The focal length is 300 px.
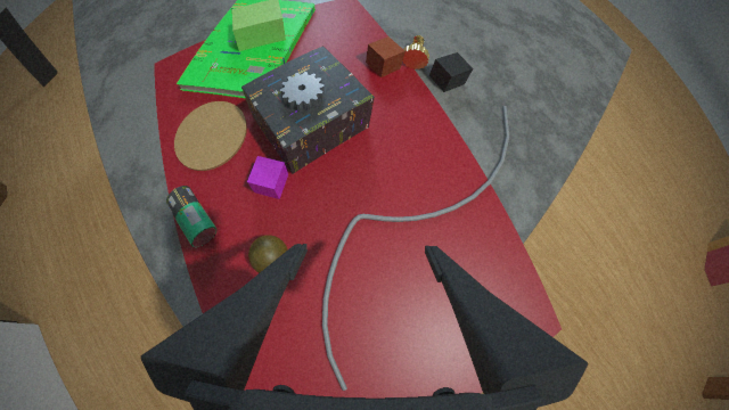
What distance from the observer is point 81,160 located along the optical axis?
42.04 inches

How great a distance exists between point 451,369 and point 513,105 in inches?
14.54

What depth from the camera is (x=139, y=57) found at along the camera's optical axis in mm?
373

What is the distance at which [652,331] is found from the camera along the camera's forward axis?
1.045 metres

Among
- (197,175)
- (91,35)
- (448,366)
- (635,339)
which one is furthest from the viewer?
(635,339)

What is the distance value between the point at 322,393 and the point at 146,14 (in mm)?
726

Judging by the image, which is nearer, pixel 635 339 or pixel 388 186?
pixel 388 186

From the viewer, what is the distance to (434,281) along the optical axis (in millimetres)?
305

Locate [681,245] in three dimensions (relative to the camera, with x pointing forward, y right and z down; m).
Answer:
(1.249, 2.233, 0.285)

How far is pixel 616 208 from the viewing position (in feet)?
4.124

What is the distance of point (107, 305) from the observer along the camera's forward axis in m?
0.887

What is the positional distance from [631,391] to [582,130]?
1.651 m

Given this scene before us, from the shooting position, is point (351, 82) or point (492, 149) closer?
point (351, 82)

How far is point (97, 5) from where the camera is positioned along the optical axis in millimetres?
433

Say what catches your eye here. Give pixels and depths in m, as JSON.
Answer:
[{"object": "box", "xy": [314, 123], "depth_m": 0.282}, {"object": "ball", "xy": [265, 252], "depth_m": 0.260}, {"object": "block", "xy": [268, 177], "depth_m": 0.292}, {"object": "coaster", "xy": [210, 136], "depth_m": 0.330}, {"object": "gear", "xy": [302, 91], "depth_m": 0.279}, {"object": "battery", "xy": [190, 216], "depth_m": 0.269}]

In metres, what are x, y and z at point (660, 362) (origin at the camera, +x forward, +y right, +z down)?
(0.985, 1.772, 0.946)

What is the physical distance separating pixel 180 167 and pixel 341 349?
0.917ft

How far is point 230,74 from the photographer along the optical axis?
0.350 m
